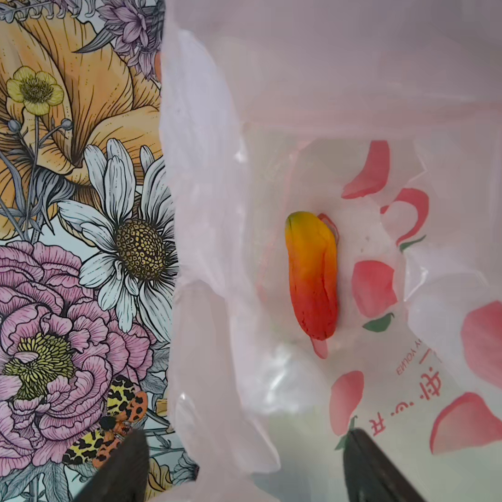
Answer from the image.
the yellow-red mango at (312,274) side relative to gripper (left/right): right
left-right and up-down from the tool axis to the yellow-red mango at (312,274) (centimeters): right 6 / down 6
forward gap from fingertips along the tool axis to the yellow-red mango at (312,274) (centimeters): 21
